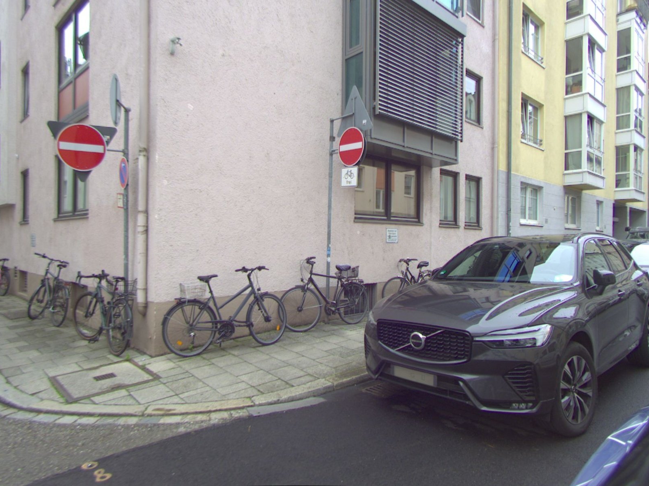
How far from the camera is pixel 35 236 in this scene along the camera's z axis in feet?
30.0

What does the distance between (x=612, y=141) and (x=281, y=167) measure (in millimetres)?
19354

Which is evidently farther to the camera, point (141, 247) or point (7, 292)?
point (7, 292)

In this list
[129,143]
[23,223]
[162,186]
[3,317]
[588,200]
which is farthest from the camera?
[588,200]

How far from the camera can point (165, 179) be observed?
5193 mm

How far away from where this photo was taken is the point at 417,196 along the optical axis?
366 inches

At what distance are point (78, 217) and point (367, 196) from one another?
5644mm

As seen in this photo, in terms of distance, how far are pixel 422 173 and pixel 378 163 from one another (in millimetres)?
1160

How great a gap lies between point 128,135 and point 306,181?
2857 millimetres

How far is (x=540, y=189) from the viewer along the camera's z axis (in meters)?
14.2

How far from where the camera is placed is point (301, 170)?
6765 mm

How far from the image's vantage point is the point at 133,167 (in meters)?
5.54

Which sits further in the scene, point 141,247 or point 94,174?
point 94,174

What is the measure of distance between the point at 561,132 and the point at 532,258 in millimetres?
10969

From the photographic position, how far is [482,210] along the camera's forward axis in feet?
36.9

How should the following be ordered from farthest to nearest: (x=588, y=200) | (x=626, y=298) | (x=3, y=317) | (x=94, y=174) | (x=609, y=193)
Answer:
(x=609, y=193)
(x=588, y=200)
(x=3, y=317)
(x=94, y=174)
(x=626, y=298)

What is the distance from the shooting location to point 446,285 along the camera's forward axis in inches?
162

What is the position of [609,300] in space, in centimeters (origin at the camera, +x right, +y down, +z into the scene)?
(275, 54, 411)

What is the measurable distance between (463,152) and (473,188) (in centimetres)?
141

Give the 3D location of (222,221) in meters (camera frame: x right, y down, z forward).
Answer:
(-1.50, -0.30, 5.79)

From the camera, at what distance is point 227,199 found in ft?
19.1

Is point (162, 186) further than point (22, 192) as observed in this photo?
No

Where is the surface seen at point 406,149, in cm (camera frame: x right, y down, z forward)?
(158, -175, 795)
